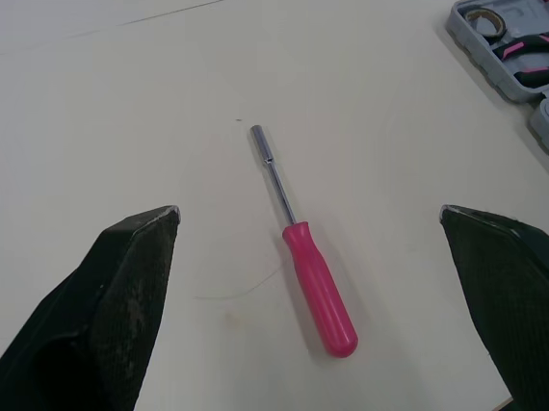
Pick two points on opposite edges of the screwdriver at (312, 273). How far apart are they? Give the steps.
Physical size ≈ 17.2 cm
Edges: (251, 130), (347, 355)
Size in pixels = sqrt((347 - 251)^2 + (355 - 130)^2) = 245 px
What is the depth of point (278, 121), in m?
0.31
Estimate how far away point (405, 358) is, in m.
0.24
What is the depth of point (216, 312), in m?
0.24
